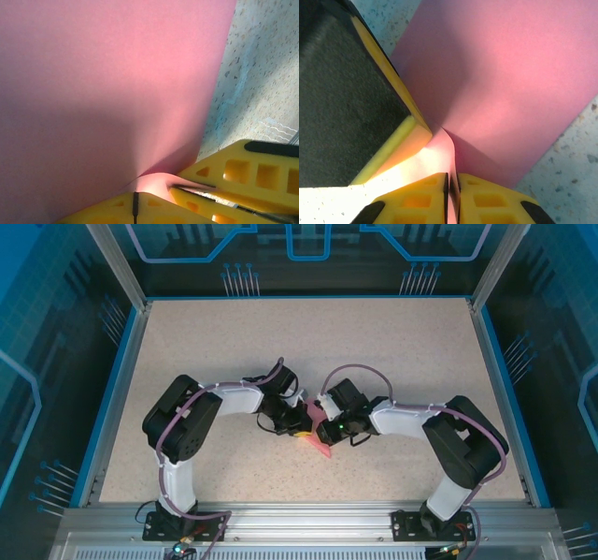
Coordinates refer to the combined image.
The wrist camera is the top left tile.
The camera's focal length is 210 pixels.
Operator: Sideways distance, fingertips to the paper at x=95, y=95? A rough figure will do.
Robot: It's 1 centimeter to the left.
